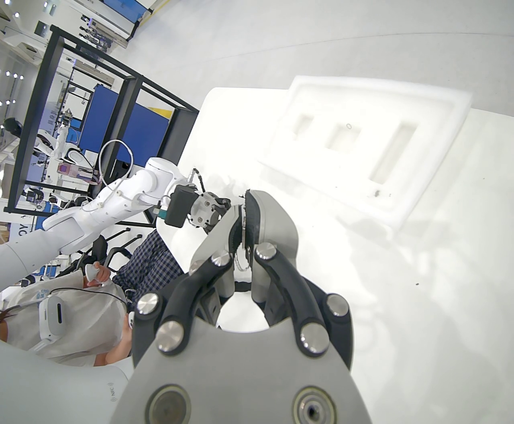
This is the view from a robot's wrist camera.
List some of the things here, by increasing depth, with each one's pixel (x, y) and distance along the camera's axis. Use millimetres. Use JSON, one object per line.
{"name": "white foam tray", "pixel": [374, 147], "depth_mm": 296}
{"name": "white VR headset", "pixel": [52, 321], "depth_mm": 624}
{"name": "black chair", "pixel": [98, 252], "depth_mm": 1939}
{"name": "blue panel", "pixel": [145, 131], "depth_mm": 1986}

